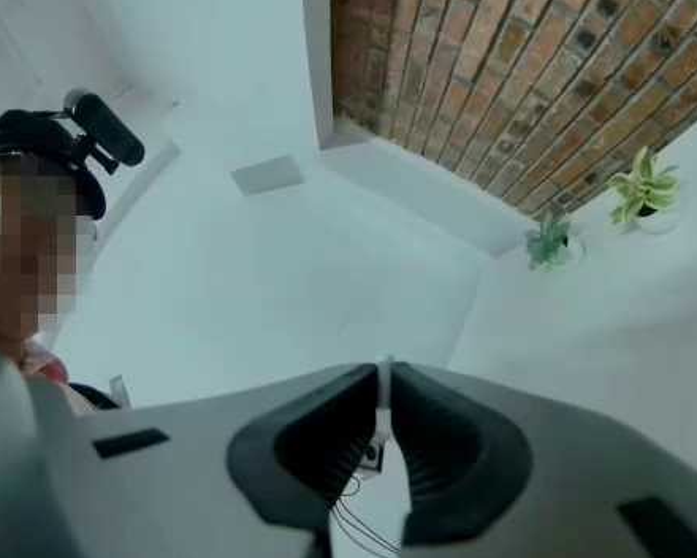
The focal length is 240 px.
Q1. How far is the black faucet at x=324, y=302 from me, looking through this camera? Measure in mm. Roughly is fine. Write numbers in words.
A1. Not in the image.

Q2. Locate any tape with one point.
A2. x=385, y=392

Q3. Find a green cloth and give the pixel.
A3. Not in frame.

